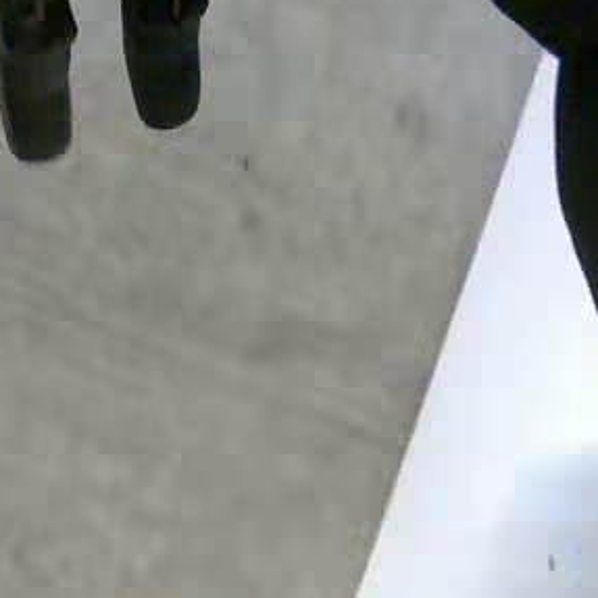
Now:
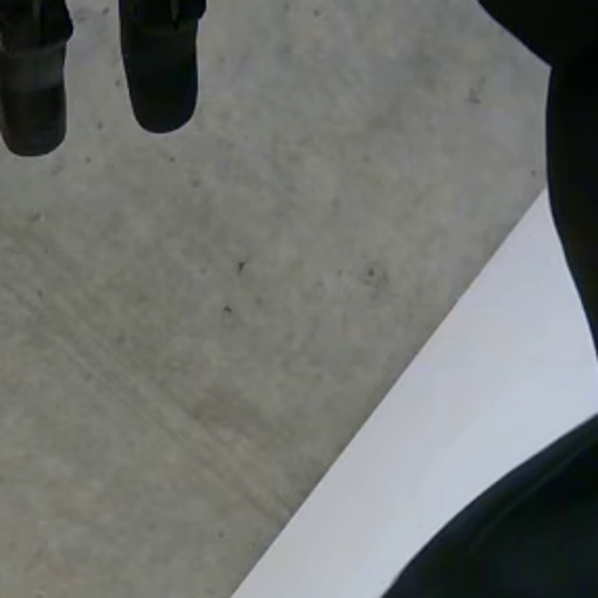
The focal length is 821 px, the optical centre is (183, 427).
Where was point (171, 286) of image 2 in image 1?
[173, 216]
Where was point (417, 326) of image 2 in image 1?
[483, 158]
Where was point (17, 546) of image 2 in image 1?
[98, 579]
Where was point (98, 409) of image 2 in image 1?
[138, 388]
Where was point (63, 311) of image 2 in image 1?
[58, 289]
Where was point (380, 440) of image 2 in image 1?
[489, 304]
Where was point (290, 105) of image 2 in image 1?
out of view
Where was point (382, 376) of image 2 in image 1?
[461, 232]
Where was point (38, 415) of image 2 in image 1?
[70, 419]
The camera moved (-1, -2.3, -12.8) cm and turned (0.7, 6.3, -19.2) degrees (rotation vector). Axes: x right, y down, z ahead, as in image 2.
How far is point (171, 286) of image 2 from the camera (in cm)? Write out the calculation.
Match in image 1: (173, 216)
Lens distortion: small
Corrected for the turn = (173, 216) rotated by (-0.7, -6.3, 19.2) degrees = (153, 219)
Disparity in y = 219 − 286 = -67 px
Pixels from centre = 219 − 427 = -208 px
Depth = (focal length × move down − pixels from centre × move ahead) / disparity = (821 × (-2.3) − (-208) × (-12.8)) / (-67) = (-1888.3 − 2662.4) / (-67) = -4550.7 / (-67) = 67.9 cm
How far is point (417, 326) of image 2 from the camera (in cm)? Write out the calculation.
Match in image 1: (483, 158)
Lens distortion: small
Corrected for the turn = (483, 158) rotated by (-0.7, -6.3, 19.2) degrees = (451, 273)
Disparity in y = 273 − 326 = -53 px
Pixels from centre = 273 − 427 = -154 px
Depth = (focal length × move down − pixels from centre × move ahead) / disparity = (821 × (-2.3) − (-154) × (-12.8)) / (-53) = (-1888.3 − 1971.2) / (-53) = -3859.5 / (-53) = 72.8 cm
